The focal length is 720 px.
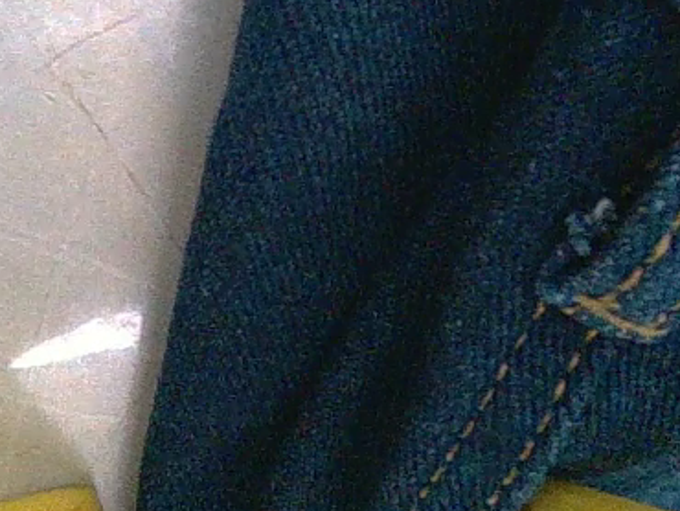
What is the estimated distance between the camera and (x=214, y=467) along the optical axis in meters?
0.09

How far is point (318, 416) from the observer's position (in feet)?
0.27

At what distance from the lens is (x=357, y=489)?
0.08 meters

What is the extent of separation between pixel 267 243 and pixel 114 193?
0.054 ft

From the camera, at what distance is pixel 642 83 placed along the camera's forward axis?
6.3 cm

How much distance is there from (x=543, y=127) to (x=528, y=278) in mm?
14

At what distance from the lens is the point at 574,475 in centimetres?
8.8

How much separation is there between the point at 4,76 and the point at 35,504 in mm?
48

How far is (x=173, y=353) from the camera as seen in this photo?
8.0 centimetres

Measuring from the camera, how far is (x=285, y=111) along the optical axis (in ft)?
0.23

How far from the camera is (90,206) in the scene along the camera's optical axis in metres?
0.07

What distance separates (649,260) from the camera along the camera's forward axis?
65 millimetres

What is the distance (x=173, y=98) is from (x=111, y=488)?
0.162 feet

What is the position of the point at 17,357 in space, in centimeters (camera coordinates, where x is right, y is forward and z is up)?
(-3.4, 7.5, -1.1)

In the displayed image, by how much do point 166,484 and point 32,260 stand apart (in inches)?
1.27

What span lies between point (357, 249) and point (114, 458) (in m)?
0.04

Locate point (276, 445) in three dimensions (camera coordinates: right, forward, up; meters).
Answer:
(-0.008, 0.086, -0.023)

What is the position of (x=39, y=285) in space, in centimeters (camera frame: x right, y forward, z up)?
(-3.1, 7.2, -0.3)
